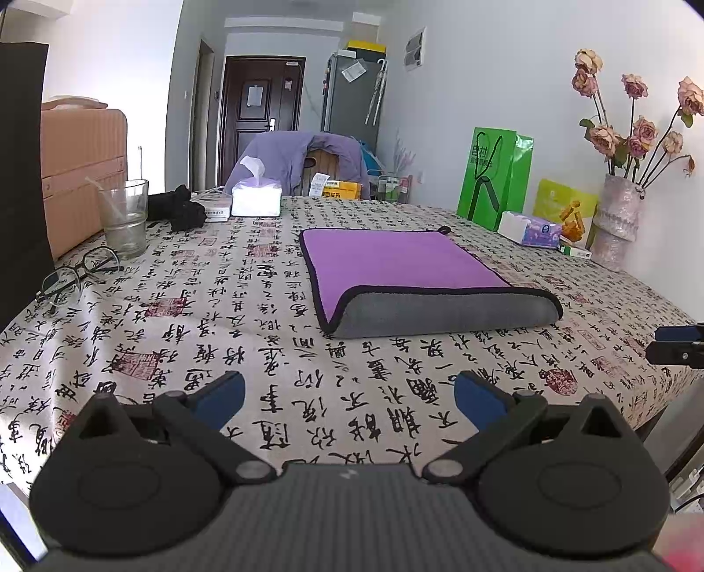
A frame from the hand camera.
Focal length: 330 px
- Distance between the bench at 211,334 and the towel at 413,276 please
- 27 centimeters
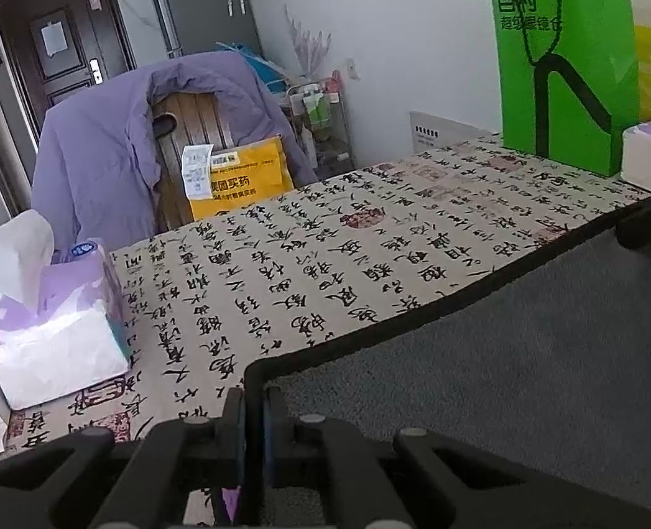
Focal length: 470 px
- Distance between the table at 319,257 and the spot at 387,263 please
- 6 centimeters
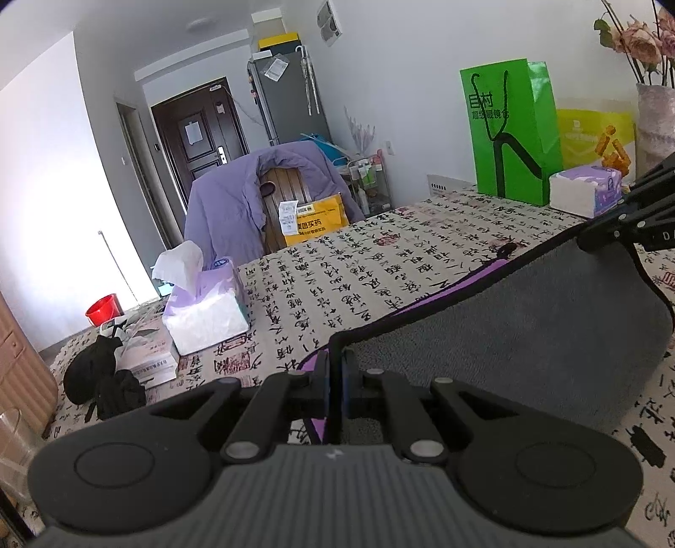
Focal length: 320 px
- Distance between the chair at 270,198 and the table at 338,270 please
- 62 centimeters
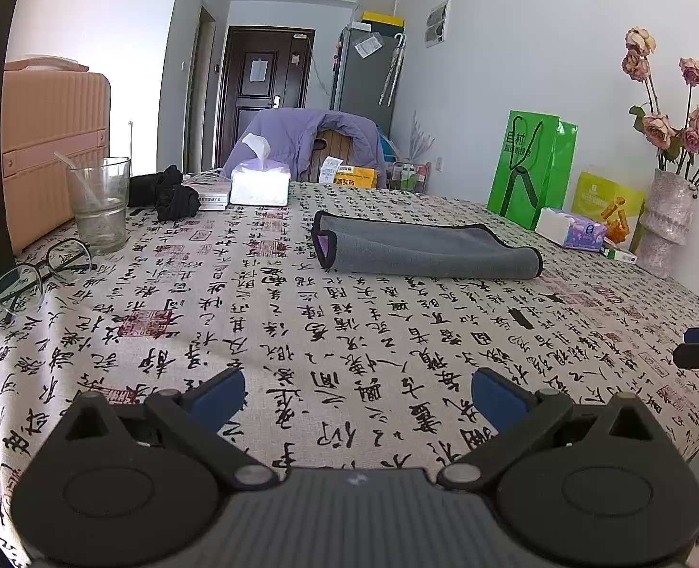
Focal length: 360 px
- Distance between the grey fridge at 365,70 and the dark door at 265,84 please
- 210 centimeters
